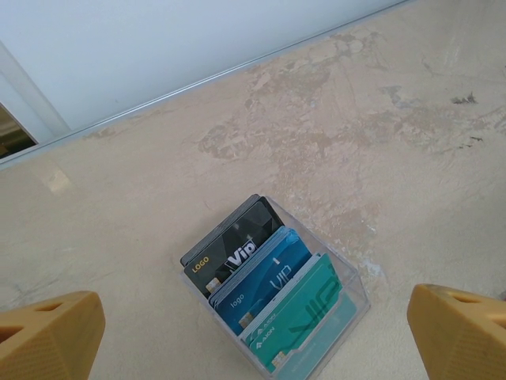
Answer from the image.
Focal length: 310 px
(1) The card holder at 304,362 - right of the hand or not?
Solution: yes
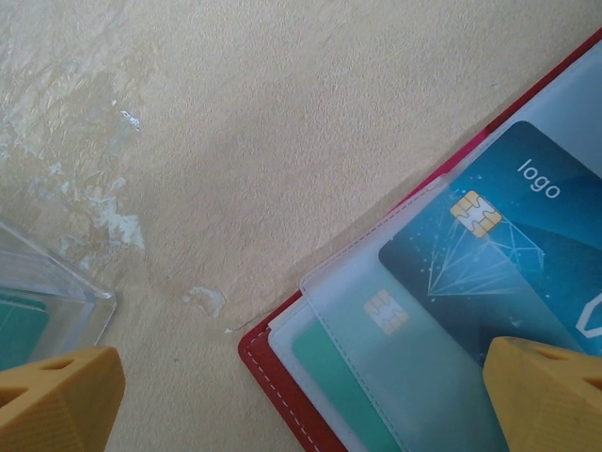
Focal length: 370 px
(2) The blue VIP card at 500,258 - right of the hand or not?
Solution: yes
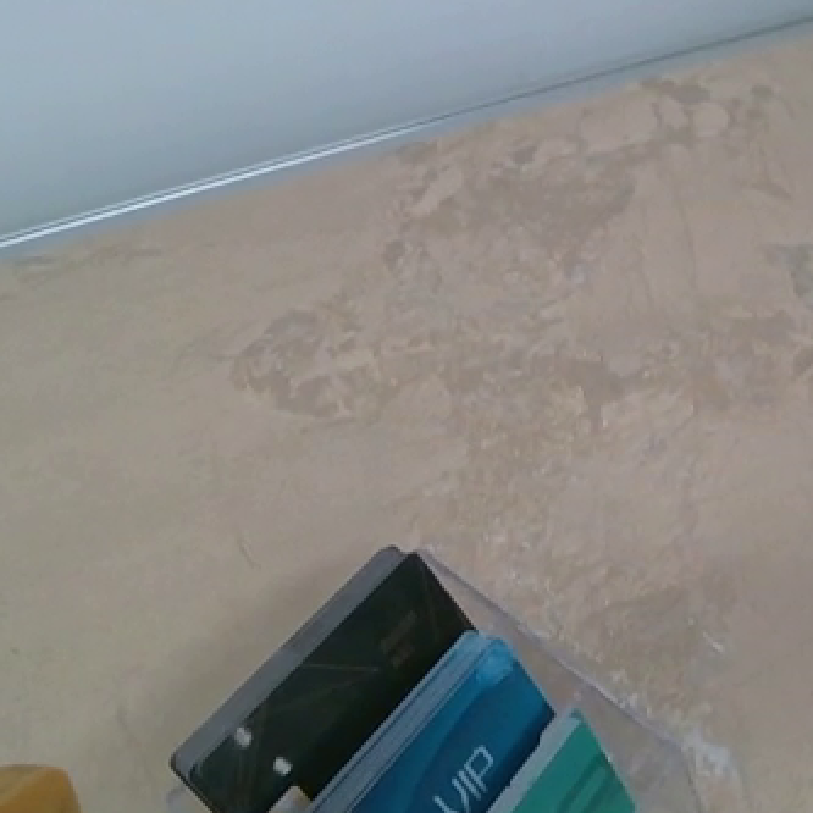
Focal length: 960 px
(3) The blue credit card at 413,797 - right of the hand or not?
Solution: no
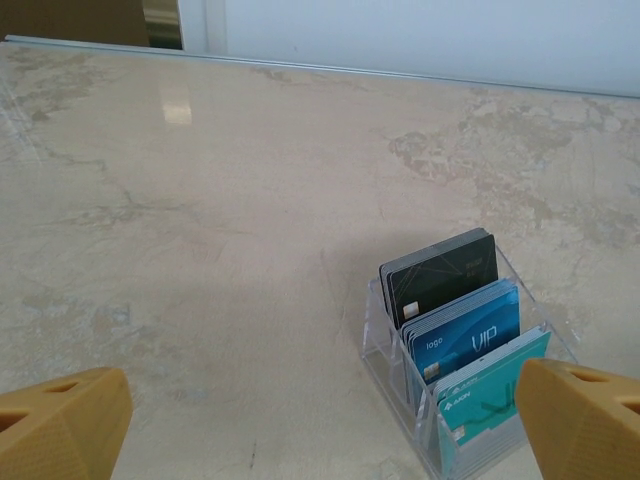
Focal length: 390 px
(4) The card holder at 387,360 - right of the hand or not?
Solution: yes
